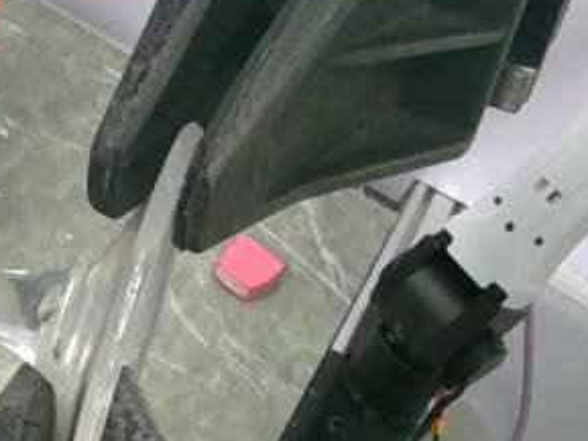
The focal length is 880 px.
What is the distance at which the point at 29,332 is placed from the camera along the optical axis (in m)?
0.12

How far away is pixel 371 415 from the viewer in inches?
24.72

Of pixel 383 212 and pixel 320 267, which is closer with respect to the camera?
pixel 320 267

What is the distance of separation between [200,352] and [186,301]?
47 millimetres

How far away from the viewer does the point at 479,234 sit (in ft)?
1.84

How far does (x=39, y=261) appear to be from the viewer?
627 mm

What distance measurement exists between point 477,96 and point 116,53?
726 mm

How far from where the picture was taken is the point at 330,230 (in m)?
0.80

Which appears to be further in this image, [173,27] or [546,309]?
[546,309]

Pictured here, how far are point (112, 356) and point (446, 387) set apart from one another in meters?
0.51

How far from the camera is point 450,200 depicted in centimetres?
90.8

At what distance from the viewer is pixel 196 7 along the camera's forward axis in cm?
13.6

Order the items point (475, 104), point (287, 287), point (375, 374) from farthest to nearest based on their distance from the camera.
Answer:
1. point (287, 287)
2. point (375, 374)
3. point (475, 104)

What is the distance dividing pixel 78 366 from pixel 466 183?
0.80 meters

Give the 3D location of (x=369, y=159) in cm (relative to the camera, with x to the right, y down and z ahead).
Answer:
(1.3, -1.1, 16.5)

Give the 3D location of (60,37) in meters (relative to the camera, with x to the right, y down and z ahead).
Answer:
(-0.228, -0.179, 0.839)

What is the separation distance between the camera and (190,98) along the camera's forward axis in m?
0.14

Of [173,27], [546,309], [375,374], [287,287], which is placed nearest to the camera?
[173,27]

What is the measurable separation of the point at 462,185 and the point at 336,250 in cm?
17.8

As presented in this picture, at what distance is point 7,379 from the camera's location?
1.787 feet

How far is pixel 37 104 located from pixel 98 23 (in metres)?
0.20

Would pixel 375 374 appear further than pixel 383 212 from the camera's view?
No

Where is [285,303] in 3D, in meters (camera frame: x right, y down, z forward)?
(-0.009, 0.067, 0.708)
